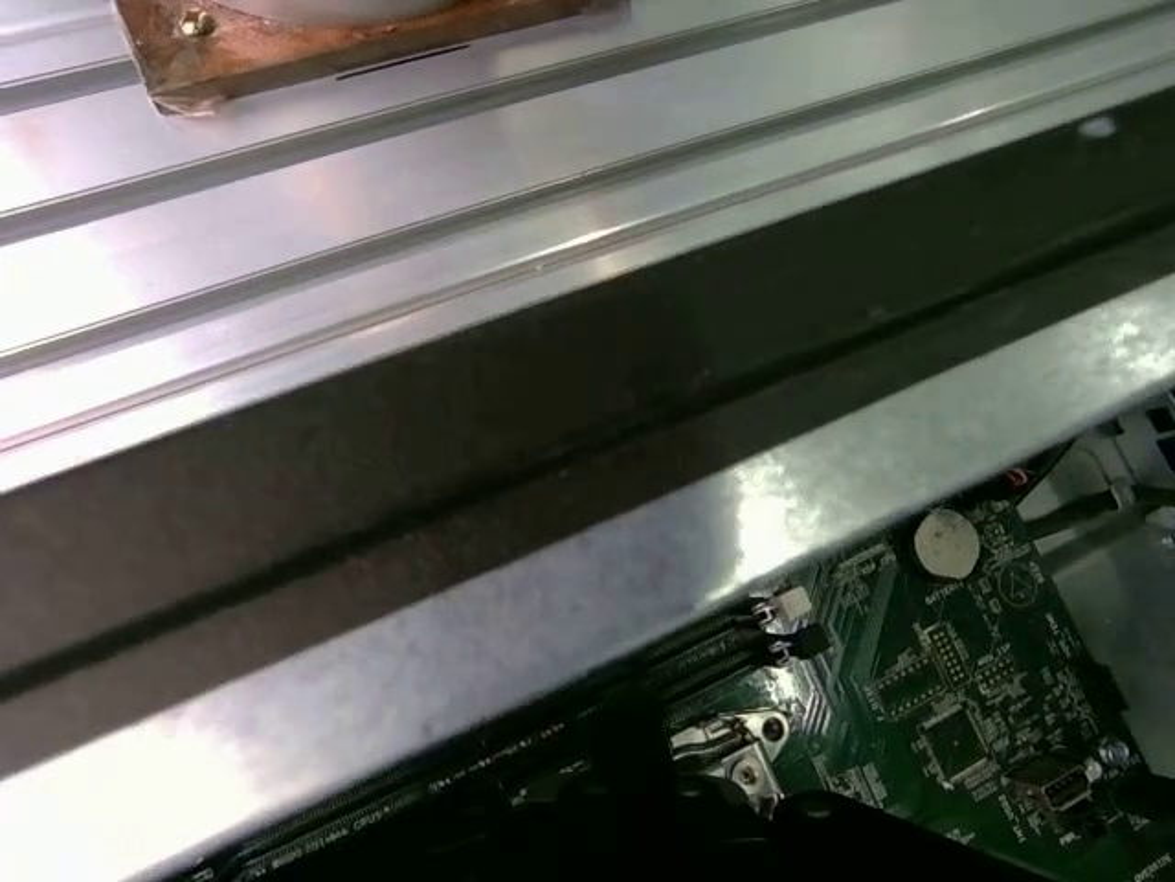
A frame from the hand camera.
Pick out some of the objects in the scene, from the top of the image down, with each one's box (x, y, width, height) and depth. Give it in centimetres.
copper plate: [116, 0, 481, 114]; 21.2 cm
silver metal bar: [0, 0, 1175, 489]; 20.5 cm
silver metal bar: [0, 277, 1175, 605]; 3.2 cm
green circuit board: [672, 502, 503, 380]; 19.5 cm

